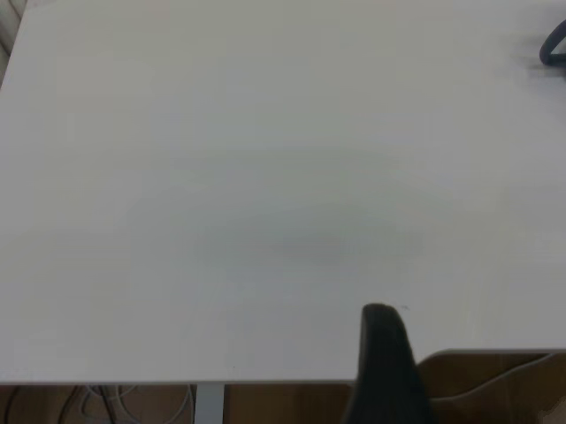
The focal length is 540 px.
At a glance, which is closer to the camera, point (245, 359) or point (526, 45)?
point (245, 359)

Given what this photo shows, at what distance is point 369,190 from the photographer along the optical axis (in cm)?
51.6

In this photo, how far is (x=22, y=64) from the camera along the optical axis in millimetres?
600

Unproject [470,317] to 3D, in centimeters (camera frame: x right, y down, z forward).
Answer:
(15.3, 8.4, 46.0)

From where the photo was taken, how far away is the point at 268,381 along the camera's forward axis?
1.457 ft

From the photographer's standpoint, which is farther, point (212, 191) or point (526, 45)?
point (526, 45)

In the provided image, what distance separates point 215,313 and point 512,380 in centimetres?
92.6

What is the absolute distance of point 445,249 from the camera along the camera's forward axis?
0.487m

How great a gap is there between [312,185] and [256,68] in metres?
0.156

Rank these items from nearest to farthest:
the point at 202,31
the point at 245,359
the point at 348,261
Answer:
the point at 245,359
the point at 348,261
the point at 202,31

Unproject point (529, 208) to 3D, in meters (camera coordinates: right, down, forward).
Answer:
(0.221, -0.010, 0.502)

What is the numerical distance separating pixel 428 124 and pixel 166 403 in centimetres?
84.8

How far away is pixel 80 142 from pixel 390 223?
31.9cm

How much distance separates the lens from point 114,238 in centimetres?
50.3

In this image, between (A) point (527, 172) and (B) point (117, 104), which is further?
(B) point (117, 104)

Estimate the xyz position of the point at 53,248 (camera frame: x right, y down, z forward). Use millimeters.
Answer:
(-216, 28, 500)

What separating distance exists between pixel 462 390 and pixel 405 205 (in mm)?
801

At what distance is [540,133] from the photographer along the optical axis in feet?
1.759

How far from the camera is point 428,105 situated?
1.826ft

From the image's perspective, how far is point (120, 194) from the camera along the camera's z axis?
20.60 inches

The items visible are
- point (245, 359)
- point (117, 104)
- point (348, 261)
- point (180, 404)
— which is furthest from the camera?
point (180, 404)

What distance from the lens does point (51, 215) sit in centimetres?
51.6

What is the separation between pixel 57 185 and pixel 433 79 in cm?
39.5
